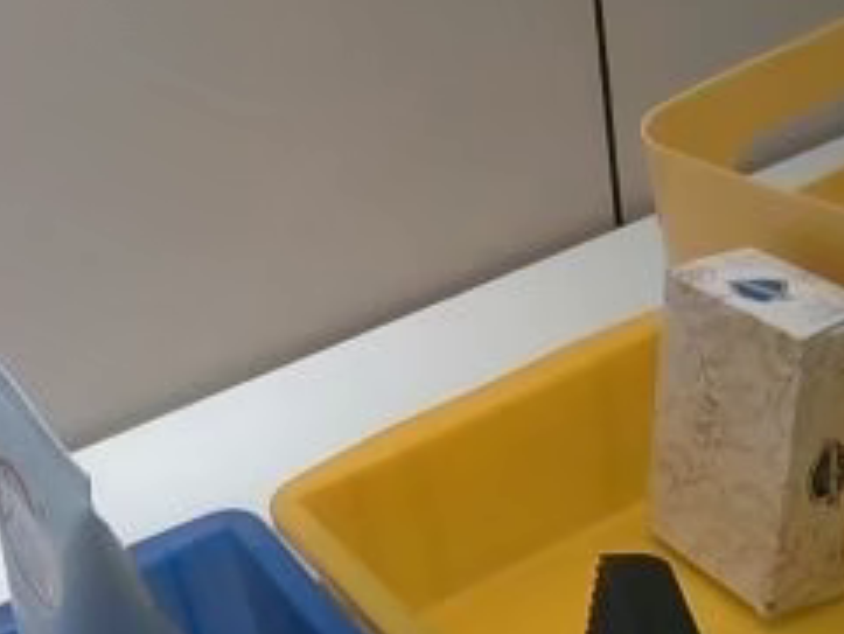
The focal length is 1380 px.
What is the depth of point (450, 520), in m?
0.463
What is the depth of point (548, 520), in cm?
48.1
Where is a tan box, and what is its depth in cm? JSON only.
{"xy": [775, 352], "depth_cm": 39.1}
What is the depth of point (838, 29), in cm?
55.2
